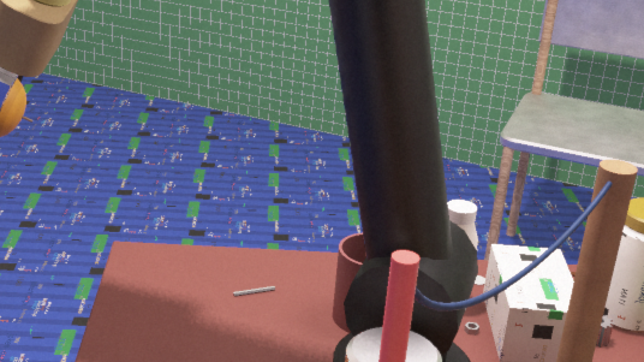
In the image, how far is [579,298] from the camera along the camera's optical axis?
0.767 meters

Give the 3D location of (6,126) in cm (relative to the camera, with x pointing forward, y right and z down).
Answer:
(89.0, -29.1, -5.0)

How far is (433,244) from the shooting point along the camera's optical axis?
798 millimetres

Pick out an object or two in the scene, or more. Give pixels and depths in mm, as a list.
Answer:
- box [528, 304]: 927 mm

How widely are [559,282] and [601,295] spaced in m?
0.210

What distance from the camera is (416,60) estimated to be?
0.748 meters

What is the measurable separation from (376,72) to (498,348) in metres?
0.351

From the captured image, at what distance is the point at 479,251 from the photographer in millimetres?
2923

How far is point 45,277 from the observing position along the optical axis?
2.594m

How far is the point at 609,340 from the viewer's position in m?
0.997

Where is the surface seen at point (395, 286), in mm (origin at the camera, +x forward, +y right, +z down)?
(457, 34, 49)

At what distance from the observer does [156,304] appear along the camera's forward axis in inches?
38.93

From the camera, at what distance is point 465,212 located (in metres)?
0.978

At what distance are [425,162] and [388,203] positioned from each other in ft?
0.144

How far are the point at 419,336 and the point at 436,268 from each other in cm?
5.7
